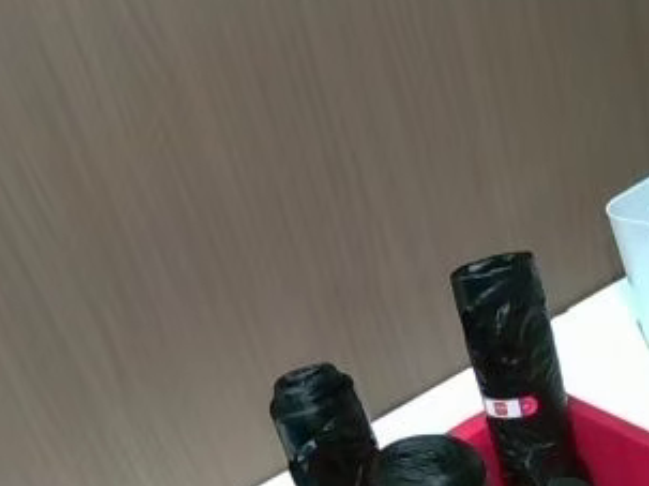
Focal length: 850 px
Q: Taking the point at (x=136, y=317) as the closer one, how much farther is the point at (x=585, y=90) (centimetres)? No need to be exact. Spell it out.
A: thirteen centimetres
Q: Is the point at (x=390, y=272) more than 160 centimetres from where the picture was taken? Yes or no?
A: no
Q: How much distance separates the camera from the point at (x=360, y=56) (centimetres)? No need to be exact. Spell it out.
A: sixty centimetres
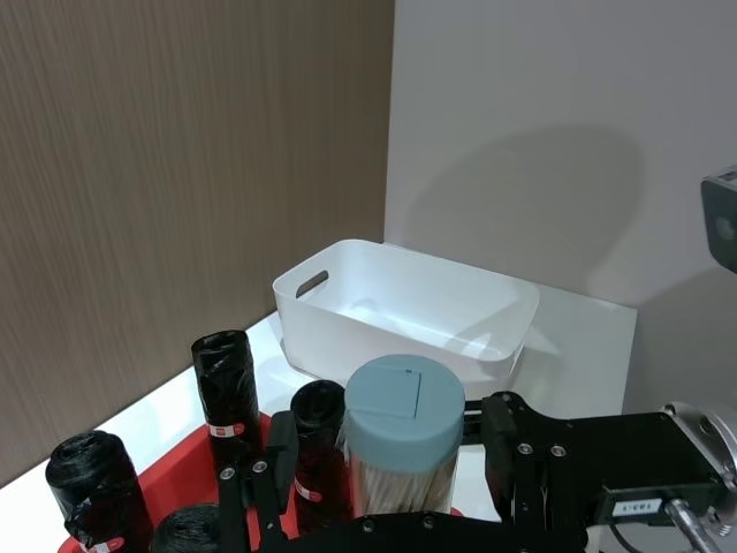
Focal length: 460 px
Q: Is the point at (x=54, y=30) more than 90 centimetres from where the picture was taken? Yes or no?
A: no
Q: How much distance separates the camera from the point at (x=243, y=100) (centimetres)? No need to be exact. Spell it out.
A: fifty-six centimetres
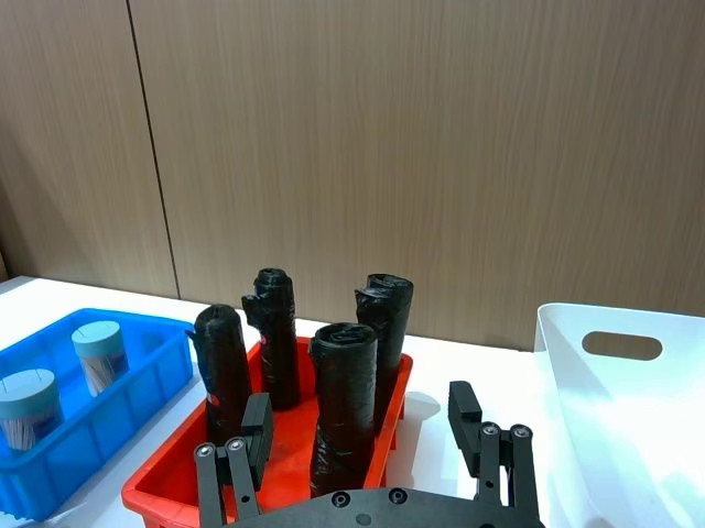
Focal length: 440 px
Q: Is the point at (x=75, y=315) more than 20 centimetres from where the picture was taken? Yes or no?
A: yes
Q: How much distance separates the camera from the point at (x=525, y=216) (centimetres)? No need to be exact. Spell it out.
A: fifty-four centimetres
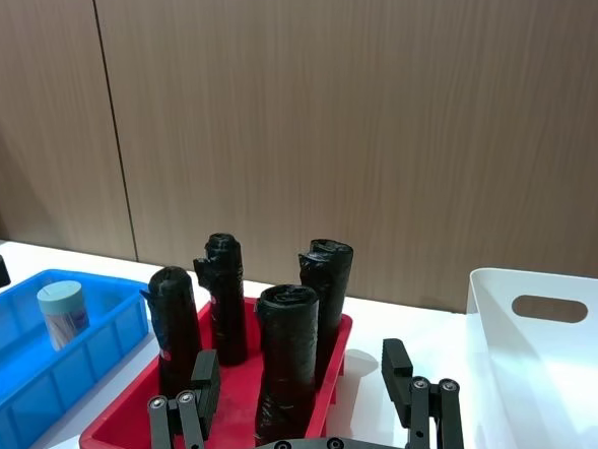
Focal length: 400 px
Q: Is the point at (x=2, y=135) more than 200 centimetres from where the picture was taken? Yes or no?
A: no
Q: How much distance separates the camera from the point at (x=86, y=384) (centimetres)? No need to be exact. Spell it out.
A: forty-three centimetres
